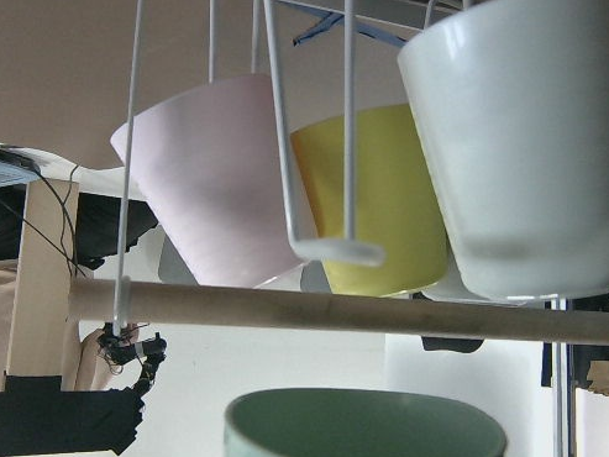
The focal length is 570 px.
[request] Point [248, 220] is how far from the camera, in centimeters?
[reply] roughly 23.1 centimeters
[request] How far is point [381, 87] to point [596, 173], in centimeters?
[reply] roughly 28.2 centimeters
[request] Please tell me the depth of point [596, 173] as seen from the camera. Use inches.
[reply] roughly 6.1 inches
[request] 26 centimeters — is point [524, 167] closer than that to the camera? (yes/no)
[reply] yes
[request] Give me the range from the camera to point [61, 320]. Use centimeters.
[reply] roughly 118.1 centimeters
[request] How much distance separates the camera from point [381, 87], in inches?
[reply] roughly 16.6 inches
